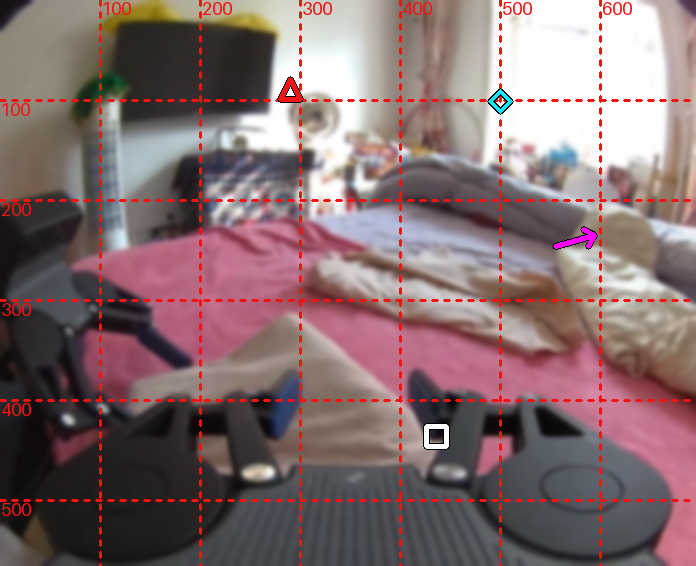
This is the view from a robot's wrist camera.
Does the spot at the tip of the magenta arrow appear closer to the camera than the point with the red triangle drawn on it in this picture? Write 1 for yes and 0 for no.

1

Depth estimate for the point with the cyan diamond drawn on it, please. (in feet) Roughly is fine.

around 7 feet

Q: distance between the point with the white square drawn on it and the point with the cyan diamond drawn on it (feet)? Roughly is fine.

around 10 feet

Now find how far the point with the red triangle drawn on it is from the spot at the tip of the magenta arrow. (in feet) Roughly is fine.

around 6 feet

